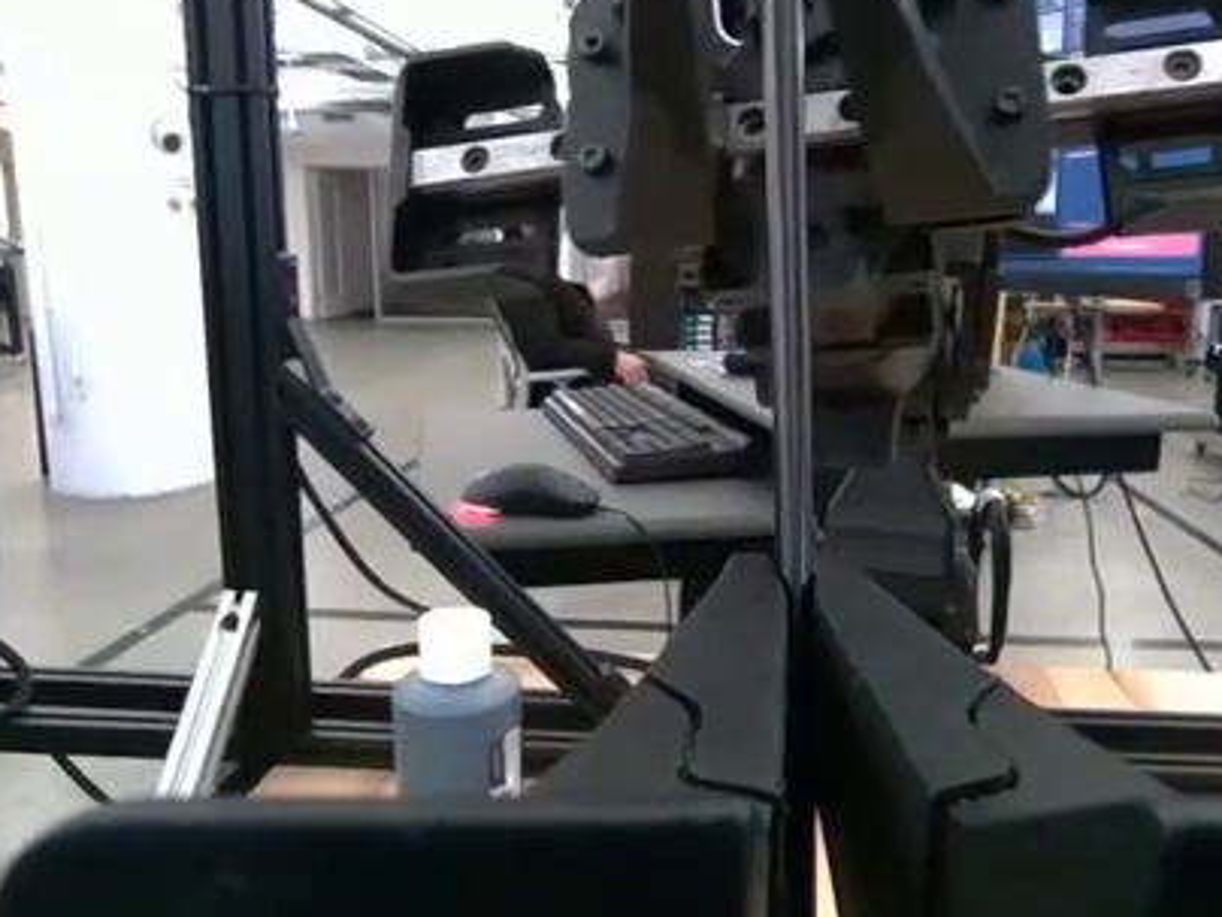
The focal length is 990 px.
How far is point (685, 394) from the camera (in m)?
1.229
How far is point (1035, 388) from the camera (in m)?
1.179
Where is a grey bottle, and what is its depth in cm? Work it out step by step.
Pixel: (461, 697)
Opposite edges: (394, 704), (518, 700)
Apparent size = sqrt((518 - 394)^2 + (704 - 700)^2) = 124 px
Real size ≈ 4.6 cm
Distance = focal length * real size / apparent size = 990 * 4.6 / 124 = 36.7 cm
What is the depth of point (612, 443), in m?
1.033
